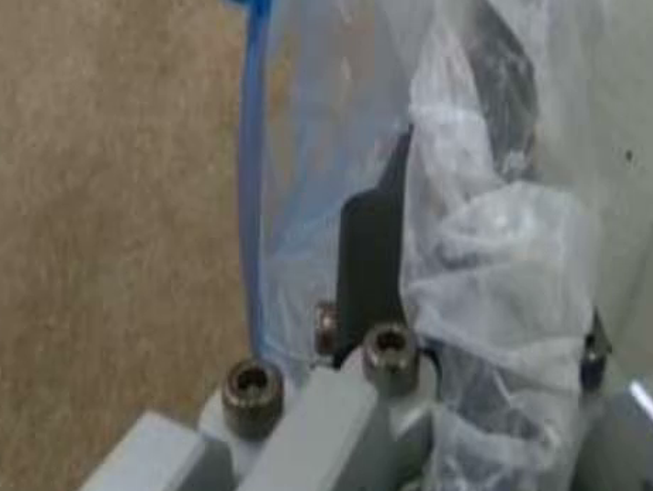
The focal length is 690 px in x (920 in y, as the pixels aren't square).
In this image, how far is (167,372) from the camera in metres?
0.399

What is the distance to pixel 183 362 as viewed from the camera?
402 millimetres

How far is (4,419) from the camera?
38.4cm

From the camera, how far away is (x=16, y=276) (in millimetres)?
418

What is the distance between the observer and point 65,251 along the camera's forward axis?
1.399ft

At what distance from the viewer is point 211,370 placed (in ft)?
1.317

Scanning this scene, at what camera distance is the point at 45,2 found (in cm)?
50.5

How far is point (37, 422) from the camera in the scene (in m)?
0.385

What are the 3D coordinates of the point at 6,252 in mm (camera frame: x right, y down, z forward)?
(-189, 2, 424)

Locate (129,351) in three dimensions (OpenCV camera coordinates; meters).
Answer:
(-0.111, 0.044, 0.404)

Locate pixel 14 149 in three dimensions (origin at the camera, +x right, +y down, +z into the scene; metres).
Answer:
(-0.199, -0.047, 0.453)

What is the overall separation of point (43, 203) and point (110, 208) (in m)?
0.041

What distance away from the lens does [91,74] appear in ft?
1.581
